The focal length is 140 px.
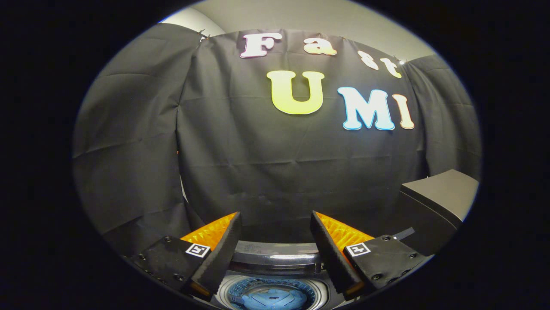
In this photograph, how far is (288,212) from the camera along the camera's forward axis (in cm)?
74.8

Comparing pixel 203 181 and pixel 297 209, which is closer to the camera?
pixel 203 181

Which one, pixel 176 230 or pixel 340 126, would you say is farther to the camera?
pixel 340 126

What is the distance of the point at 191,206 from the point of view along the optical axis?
0.630 meters

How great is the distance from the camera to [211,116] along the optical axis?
624 mm

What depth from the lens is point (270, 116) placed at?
0.703 meters

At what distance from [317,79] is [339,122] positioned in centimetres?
31.8

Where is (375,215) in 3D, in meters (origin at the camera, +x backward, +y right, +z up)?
(-0.754, 0.680, -0.449)

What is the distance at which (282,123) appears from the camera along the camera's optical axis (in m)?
0.716

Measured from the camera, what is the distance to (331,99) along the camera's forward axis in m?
0.699

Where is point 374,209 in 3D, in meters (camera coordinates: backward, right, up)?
(-0.749, 0.647, -0.382)

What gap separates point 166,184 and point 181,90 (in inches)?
22.63

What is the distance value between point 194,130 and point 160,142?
19.0cm

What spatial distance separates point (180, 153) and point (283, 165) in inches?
21.32

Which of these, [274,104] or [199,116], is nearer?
[199,116]

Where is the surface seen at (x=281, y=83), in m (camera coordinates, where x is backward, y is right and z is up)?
(-0.681, 0.012, 0.496)

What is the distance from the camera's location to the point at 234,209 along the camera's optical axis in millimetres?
694

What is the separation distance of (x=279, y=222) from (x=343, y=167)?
0.519 meters

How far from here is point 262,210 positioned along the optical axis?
728mm

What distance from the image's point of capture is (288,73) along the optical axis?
0.669 meters

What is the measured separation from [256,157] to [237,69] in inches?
23.96
